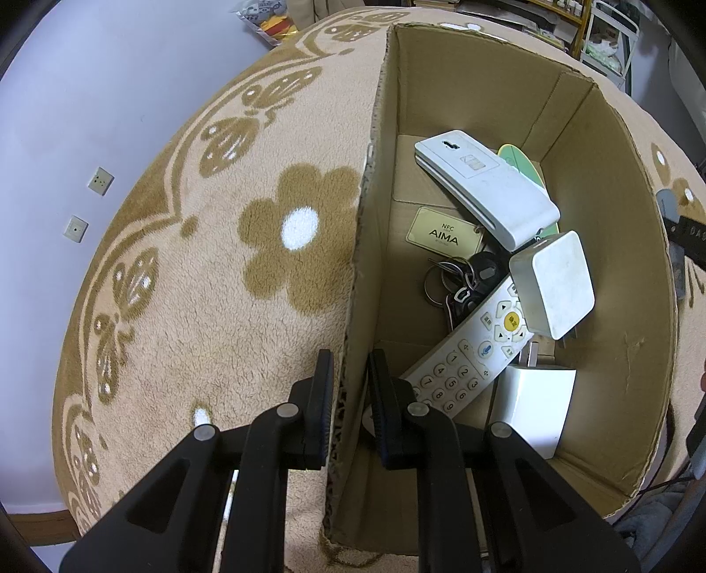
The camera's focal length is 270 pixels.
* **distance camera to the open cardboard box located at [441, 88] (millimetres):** 143
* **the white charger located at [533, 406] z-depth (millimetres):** 122
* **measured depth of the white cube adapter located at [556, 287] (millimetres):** 113
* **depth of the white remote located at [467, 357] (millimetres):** 138
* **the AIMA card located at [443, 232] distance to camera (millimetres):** 176
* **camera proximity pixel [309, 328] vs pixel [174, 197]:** pixel [309, 328]
